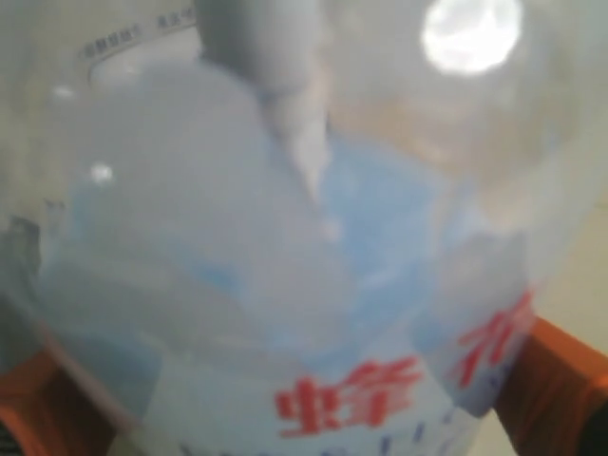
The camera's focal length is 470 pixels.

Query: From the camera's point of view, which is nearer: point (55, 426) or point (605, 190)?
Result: point (55, 426)
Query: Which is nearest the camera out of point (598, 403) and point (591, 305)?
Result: point (598, 403)
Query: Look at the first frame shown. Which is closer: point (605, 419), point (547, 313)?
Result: point (605, 419)
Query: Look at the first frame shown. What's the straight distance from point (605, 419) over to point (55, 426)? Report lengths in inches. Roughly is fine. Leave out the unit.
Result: 3
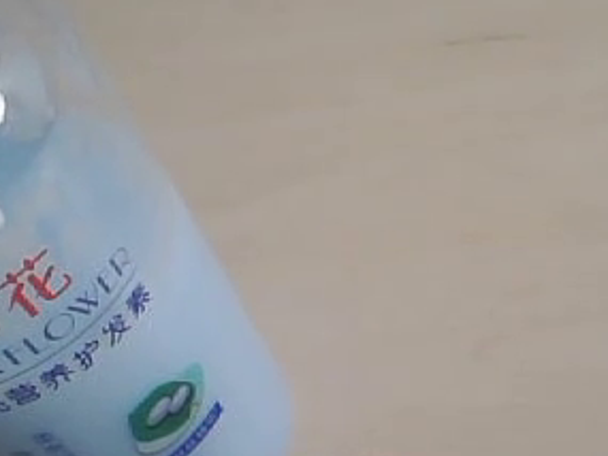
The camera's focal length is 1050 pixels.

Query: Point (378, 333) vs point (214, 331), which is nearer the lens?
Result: point (214, 331)
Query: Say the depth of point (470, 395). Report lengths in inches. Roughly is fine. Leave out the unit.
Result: 13
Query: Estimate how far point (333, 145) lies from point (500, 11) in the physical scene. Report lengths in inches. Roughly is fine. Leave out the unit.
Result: 4
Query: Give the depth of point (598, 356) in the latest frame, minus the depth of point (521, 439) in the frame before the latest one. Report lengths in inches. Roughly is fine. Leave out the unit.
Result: 9
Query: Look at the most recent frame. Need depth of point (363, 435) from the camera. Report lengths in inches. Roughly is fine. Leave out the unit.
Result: 13
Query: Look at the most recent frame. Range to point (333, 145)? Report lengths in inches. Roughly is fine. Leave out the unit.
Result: 16
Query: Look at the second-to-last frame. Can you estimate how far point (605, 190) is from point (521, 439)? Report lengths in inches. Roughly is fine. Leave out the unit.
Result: 10
